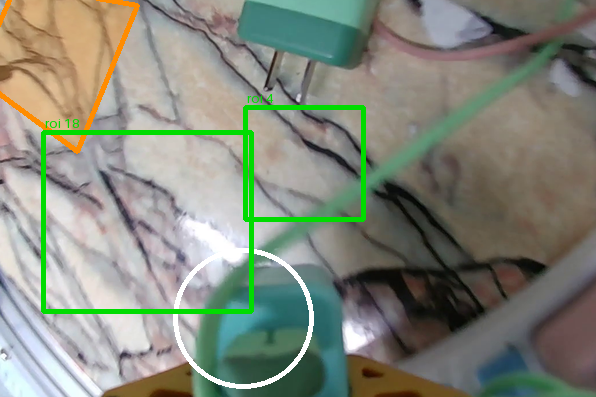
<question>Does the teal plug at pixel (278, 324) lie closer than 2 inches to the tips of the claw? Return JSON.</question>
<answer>{"estimate": true}</answer>
